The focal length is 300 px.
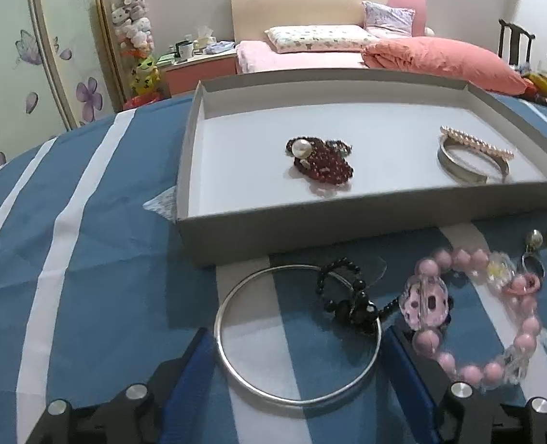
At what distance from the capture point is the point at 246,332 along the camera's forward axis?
123 millimetres

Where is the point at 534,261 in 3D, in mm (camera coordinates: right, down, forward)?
(162, 19, 131)

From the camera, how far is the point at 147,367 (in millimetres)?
112

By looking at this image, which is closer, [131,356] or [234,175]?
[131,356]

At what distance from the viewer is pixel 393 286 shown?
0.438 feet

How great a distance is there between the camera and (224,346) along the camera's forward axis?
119mm

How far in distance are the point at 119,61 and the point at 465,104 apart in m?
2.122

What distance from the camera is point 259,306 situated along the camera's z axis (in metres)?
0.132

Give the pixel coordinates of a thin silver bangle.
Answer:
(301, 403)

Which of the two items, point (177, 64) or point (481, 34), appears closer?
point (177, 64)

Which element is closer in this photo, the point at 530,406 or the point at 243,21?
the point at 530,406

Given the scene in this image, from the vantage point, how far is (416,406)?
2.56 inches

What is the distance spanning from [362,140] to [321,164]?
6.4 cm

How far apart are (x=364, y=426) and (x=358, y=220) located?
94 mm

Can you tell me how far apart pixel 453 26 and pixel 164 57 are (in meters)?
2.355

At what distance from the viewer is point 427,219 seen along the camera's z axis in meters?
0.149

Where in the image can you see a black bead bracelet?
(344, 301)

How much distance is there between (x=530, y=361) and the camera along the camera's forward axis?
9.3cm

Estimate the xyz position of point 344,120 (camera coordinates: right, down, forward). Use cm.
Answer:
(6.2, -9.3, 25.5)
